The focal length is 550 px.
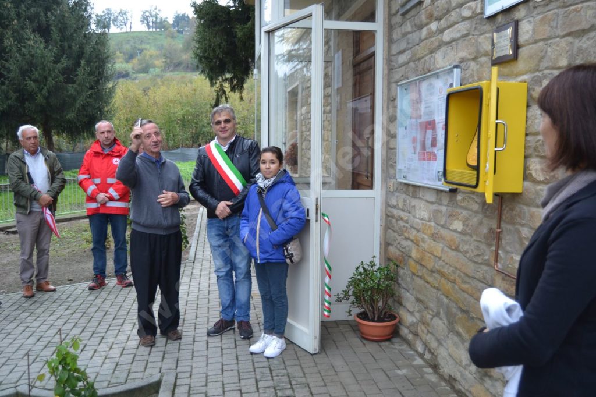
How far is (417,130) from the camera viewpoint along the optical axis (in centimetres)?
457

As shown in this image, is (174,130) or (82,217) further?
(174,130)

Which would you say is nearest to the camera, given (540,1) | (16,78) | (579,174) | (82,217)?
(579,174)

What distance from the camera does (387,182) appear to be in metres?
5.37

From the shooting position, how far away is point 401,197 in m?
5.03

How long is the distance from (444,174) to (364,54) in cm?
233

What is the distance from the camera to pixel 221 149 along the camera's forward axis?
5.04m

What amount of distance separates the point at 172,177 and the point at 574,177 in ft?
13.3

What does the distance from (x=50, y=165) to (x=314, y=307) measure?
4379mm

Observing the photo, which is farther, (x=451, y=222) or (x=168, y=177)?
(x=168, y=177)

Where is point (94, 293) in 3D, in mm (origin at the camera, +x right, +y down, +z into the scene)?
(-2608, 1220, 7035)

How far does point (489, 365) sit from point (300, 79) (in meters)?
4.13

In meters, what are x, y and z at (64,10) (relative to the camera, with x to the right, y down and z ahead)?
(-10.68, -8.58, 25.08)

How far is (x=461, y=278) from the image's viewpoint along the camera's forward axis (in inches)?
152

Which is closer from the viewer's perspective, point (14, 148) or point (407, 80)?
point (407, 80)

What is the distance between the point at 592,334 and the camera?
150 centimetres

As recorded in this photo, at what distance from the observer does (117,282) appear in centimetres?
749

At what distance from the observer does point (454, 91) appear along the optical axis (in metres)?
3.41

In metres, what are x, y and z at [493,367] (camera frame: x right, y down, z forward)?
(0.57, 0.49, 1.59)

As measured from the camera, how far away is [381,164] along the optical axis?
5410mm

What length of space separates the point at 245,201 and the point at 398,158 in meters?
1.44

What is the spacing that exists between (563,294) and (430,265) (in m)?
2.99

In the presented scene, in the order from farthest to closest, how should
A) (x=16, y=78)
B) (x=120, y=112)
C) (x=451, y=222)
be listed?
(x=120, y=112) → (x=16, y=78) → (x=451, y=222)
